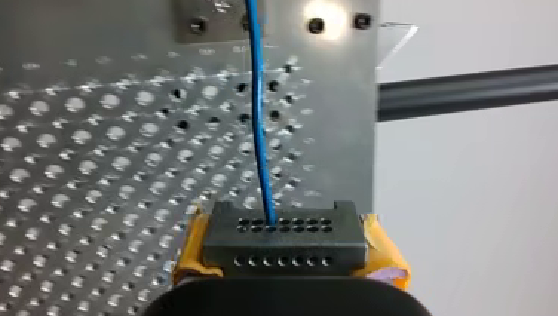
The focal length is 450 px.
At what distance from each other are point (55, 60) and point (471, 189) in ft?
1.106

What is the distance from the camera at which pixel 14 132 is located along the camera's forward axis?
0.266 meters

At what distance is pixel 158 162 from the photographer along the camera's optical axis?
289mm

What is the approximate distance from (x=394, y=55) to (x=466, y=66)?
6.4 cm

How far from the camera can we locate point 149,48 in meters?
0.266

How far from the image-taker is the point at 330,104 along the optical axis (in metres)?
0.300

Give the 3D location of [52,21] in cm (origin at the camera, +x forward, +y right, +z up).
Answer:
(25.2, -12.6, 7.6)

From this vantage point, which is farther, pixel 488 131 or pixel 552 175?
pixel 552 175

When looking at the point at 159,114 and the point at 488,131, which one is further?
the point at 488,131

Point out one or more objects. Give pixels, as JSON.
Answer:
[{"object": "blue cable", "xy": [257, 125]}]

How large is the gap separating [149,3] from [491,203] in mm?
330

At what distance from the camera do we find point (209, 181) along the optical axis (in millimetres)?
300

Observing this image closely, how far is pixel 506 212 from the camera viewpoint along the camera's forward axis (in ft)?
1.350

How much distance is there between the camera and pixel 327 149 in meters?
0.310

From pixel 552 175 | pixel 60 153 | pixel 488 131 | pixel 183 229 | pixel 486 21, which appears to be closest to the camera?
pixel 60 153

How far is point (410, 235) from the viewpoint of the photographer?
0.398 meters

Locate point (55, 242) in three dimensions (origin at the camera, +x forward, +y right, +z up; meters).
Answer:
(0.294, -0.147, -0.056)

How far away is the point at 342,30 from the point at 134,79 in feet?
0.435
